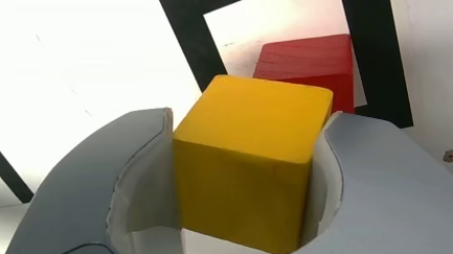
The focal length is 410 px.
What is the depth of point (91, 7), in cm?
21.5
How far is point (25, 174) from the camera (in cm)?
31.4
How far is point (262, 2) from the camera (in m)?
0.189
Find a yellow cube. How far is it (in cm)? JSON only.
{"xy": [244, 142], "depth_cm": 10.4}
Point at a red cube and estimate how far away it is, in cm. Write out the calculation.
Location: (316, 61)
Endpoints: (253, 76), (353, 73)
Apparent size = sqrt((353 - 253)^2 + (76 - 73)^2) = 100 px
Physical size: about 3.9 cm
Depth = focal length * physical size / apparent size = 410 * 3.9 / 100 = 16.0 cm
